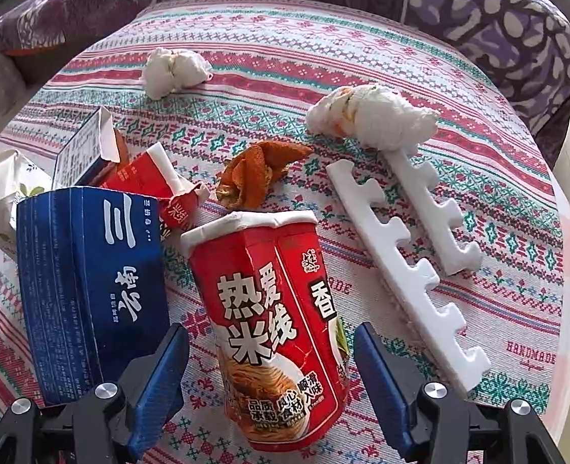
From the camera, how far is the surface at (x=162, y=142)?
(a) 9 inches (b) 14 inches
a
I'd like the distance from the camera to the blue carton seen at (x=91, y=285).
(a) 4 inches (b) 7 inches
a
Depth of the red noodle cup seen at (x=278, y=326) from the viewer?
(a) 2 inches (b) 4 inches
b
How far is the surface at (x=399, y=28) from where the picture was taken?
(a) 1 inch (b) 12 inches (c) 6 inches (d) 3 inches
b
